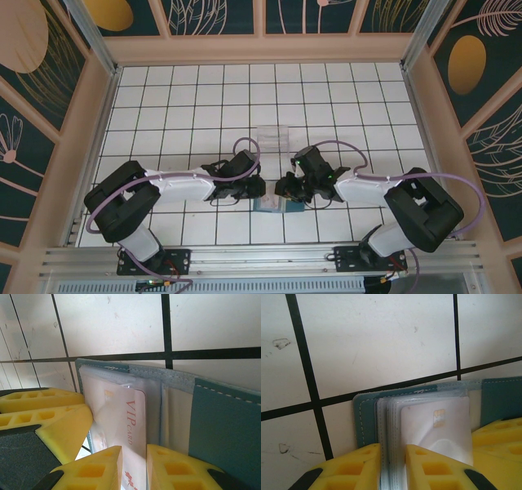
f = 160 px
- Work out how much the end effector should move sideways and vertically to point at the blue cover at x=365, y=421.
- 16 mm to the left / 18 mm up
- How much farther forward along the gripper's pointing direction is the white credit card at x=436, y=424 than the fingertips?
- roughly 12 mm
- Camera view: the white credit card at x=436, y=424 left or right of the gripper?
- right
